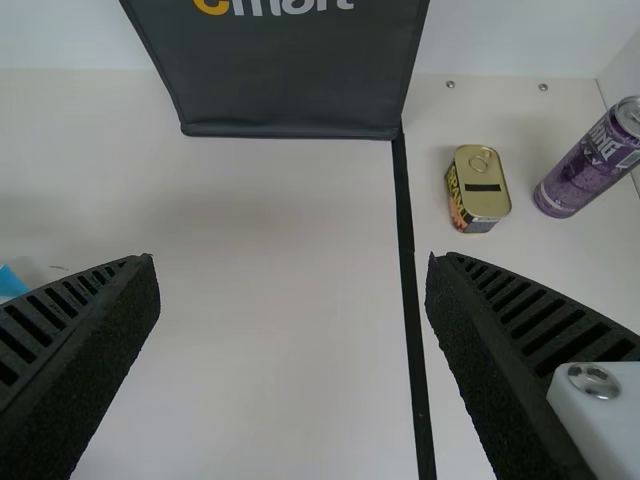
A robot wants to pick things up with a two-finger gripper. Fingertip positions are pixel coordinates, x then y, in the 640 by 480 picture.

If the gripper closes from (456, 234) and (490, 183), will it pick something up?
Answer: No

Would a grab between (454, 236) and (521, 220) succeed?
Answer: No

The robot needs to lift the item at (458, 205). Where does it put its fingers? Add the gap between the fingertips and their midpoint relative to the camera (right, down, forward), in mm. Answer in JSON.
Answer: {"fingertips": [[438, 197], [510, 218]], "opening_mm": 90, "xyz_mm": [189, -39, 483]}

